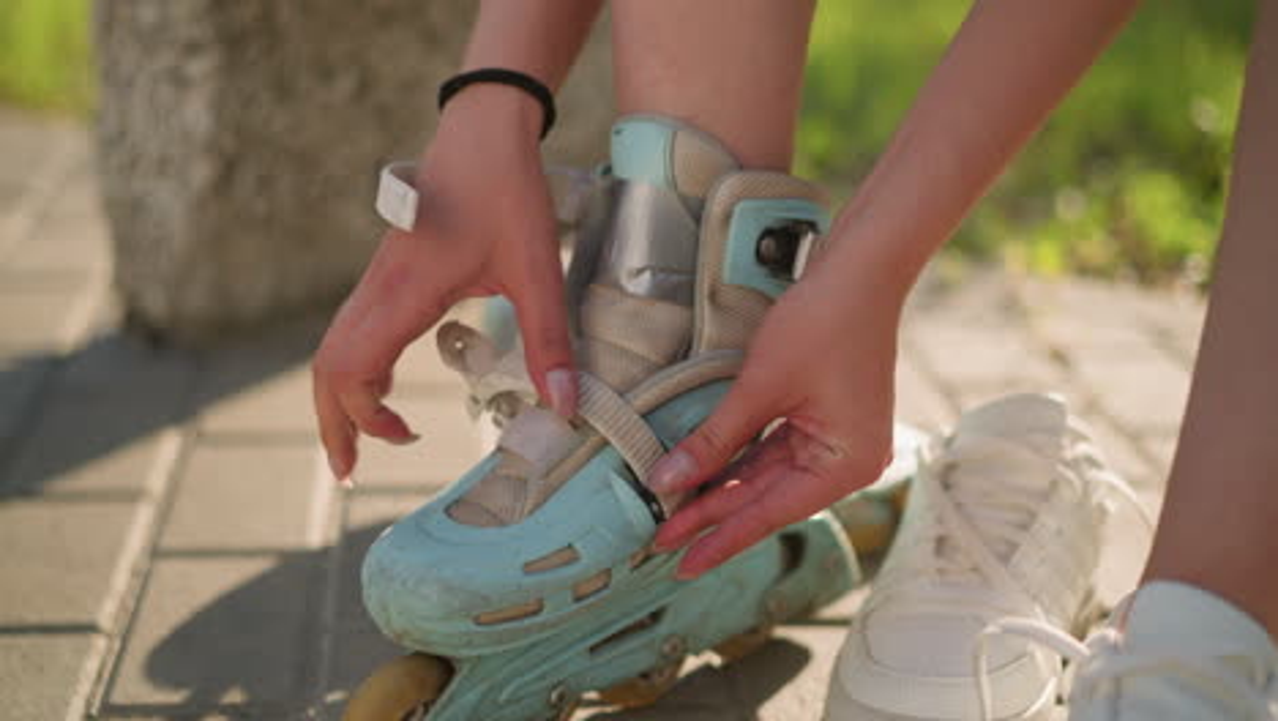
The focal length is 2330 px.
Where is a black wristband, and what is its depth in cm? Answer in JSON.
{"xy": [503, 80], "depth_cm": 118.0}
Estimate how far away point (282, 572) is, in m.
1.361
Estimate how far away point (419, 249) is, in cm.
113.7
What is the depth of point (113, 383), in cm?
166.5
